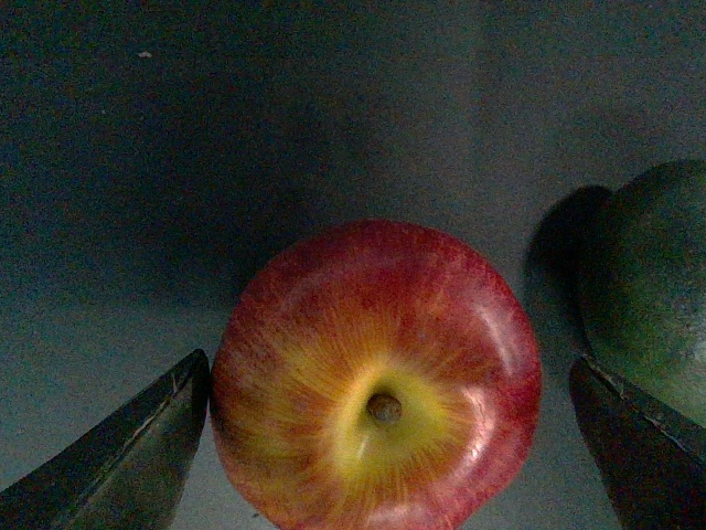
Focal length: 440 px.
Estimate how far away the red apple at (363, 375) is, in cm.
9.3
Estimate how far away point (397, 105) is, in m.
0.16
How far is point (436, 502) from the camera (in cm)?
8.7
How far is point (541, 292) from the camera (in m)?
0.16
